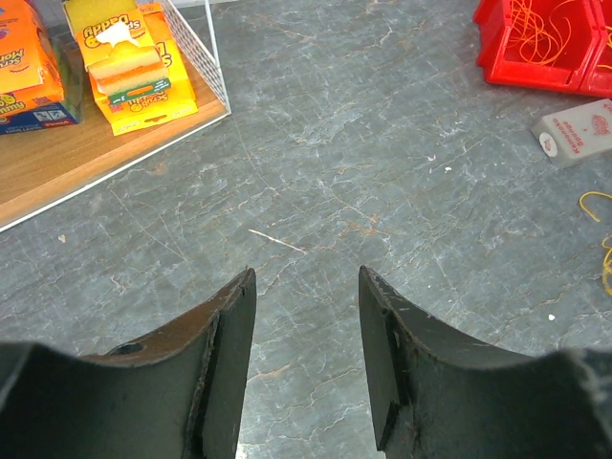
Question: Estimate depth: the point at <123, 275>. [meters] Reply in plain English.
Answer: The range from the camera to the point at <123, 275> is 0.389 m.

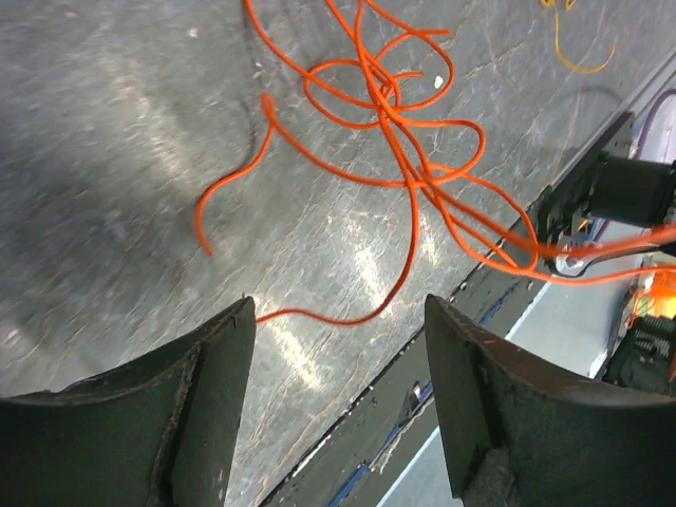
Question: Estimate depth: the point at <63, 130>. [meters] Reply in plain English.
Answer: The range from the camera to the point at <63, 130> is 0.118 m.

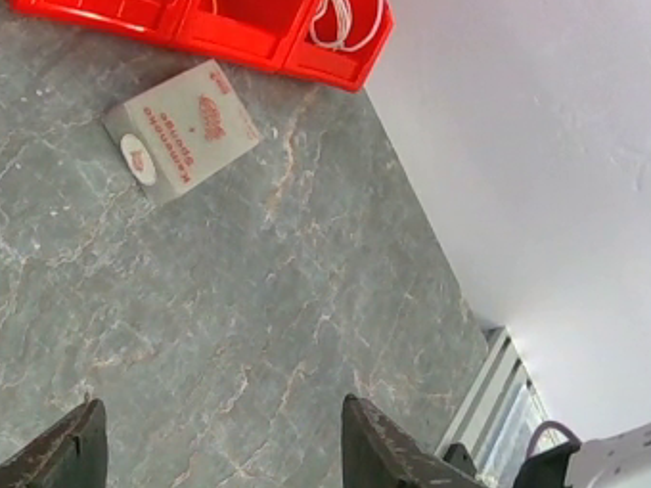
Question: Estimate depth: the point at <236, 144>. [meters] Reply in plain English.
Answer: The range from the camera to the point at <236, 144> is 0.542 m.

